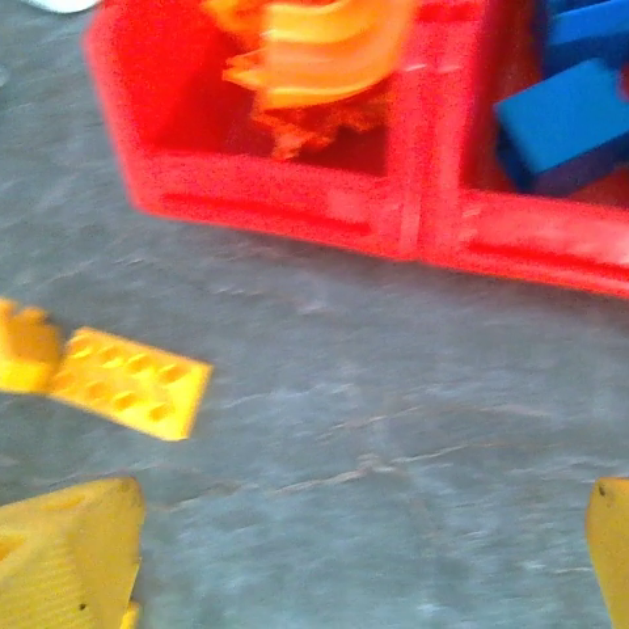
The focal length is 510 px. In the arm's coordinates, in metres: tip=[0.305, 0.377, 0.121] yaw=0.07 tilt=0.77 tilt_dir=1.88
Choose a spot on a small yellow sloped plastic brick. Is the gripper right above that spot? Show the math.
Small yellow sloped plastic brick: pixel (1, 347)
Spot straight below the gripper: (429, 483)
Error right in the image ~ -0.166 m
Error up in the image ~ 0.052 m
Image right, in the arm's axes = (cos(yaw), sin(yaw)) = (cos(0.07), sin(0.07)) = (0.998, 0.070)
Image up, in the arm's axes = (-sin(yaw), cos(yaw)) = (-0.070, 0.998)
Move = error right * image right + error up * image up = -0.166 * (0.998, 0.070) + 0.052 * (-0.070, 0.998) = (-0.169, 0.040) m
Goal = tip + move = (0.305, 0.377) + (-0.169, 0.040) = (0.136, 0.417) m
Distance to move = sqrt((-0.169)**2 + 0.040**2) = 0.174 m
Lined up (within 0.02 m)? 0.174 >= 0.02, so no
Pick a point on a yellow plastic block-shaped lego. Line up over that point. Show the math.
Yellow plastic block-shaped lego: pixel (147, 389)
Spot straight below the gripper: (429, 483)
Error right in the image ~ -0.113 m
Error up in the image ~ 0.036 m
Image right, in the arm's axes = (cos(yaw), sin(yaw)) = (cos(0.07), sin(0.07)) = (0.998, 0.070)
Image up, in the arm's axes = (-sin(yaw), cos(yaw)) = (-0.070, 0.998)
Move = error right * image right + error up * image up = -0.113 * (0.998, 0.070) + 0.036 * (-0.070, 0.998) = (-0.115, 0.028) m
Goal = tip + move = (0.305, 0.377) + (-0.115, 0.028) = (0.190, 0.405) m
Distance to move = sqrt((-0.115)**2 + 0.028**2) = 0.118 m
Already lined up (within 0.02 m)? 0.118 >= 0.02, so no
